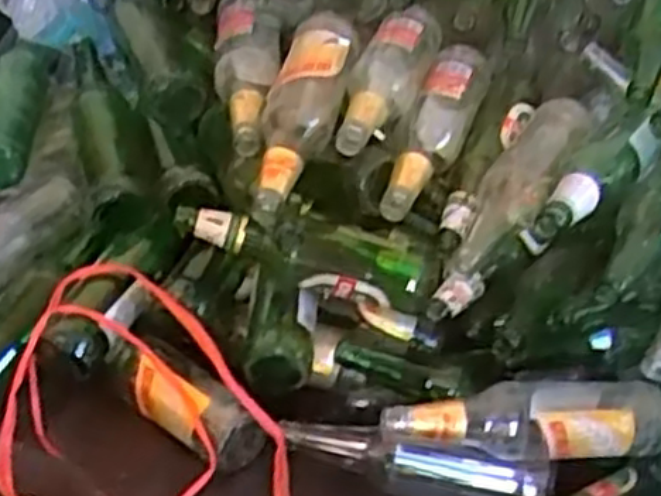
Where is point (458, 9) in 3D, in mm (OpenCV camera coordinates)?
(147, -275, 1079)

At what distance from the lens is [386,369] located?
0.89 metres

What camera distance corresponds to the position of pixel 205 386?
3.036ft

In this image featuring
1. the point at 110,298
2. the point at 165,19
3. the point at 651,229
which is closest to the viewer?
the point at 651,229

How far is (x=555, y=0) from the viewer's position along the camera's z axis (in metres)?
1.18

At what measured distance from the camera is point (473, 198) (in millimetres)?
934

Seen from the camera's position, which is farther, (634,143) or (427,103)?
(427,103)

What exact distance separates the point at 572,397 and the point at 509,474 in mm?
97

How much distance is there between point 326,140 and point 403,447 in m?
0.30

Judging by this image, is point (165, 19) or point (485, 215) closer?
point (485, 215)

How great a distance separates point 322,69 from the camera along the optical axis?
0.93 m

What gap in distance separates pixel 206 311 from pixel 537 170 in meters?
0.37

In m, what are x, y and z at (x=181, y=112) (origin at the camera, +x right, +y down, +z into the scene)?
(-0.161, -0.147, 1.027)

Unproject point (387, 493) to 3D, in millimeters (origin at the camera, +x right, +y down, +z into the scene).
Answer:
(54, 232, 891)

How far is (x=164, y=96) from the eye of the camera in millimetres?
1013

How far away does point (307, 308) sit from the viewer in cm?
93.8

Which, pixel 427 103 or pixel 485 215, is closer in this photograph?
pixel 485 215

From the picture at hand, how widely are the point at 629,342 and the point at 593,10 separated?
1.307 ft

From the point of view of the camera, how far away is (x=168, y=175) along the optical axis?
3.254 feet

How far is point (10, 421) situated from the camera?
2.901 feet

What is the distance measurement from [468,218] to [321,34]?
0.771 ft

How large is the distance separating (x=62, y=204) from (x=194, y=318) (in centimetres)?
20.6

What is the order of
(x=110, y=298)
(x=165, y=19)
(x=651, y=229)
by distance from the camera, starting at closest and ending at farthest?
(x=651, y=229)
(x=110, y=298)
(x=165, y=19)
